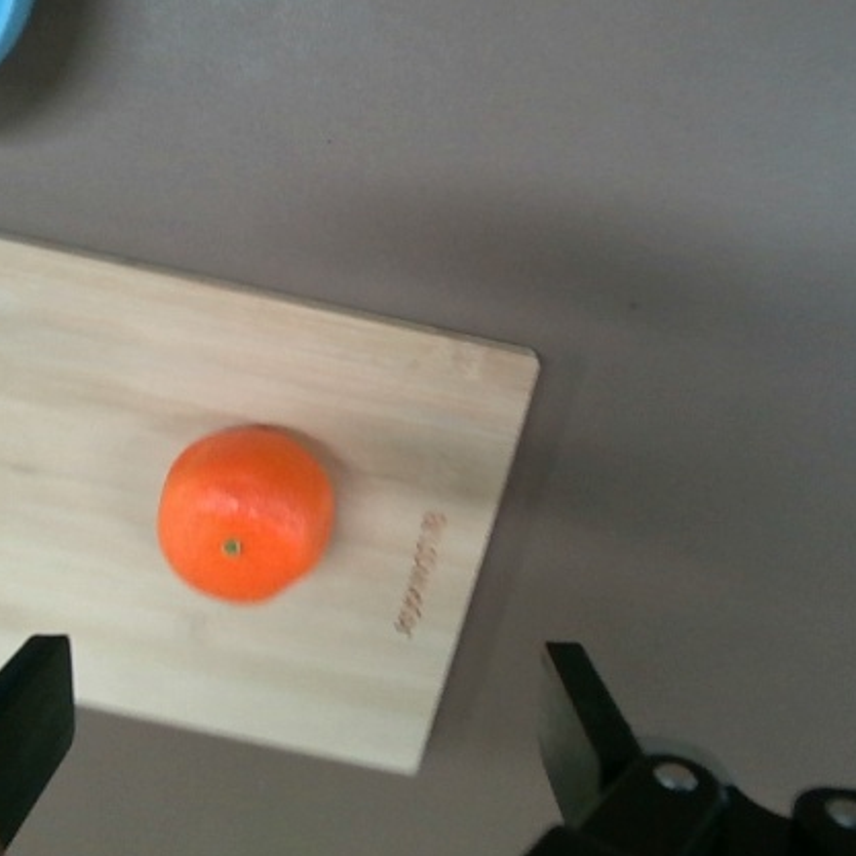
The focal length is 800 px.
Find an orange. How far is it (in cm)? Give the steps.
Position in the image: (249, 493)
Endpoints: (246, 425), (246, 600)
Span in the image = 600 - 425 = 175 px
Physical span ≈ 7.4 cm
Depth = focal length · physical span / span in the image = 800 · 7.4 / 175 = 33.8 cm
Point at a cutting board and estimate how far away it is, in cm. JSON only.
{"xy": [97, 364], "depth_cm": 35.9}
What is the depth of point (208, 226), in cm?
35.0
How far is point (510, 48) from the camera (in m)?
0.323
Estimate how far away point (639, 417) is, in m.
0.370
